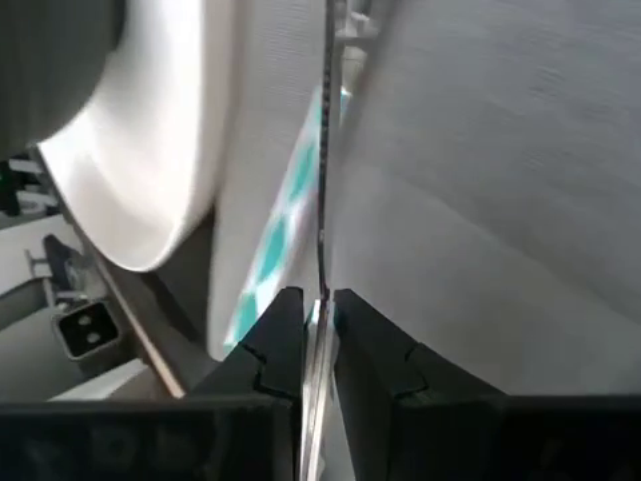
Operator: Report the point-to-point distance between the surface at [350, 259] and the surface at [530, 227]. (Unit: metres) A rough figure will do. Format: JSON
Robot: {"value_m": 0.05}
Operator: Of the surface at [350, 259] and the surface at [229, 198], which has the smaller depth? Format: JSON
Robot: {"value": "surface at [350, 259]"}
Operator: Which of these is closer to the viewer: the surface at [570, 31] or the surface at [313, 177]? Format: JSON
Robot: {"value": "surface at [570, 31]"}
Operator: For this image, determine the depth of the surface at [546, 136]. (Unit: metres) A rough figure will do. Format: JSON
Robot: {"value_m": 0.07}
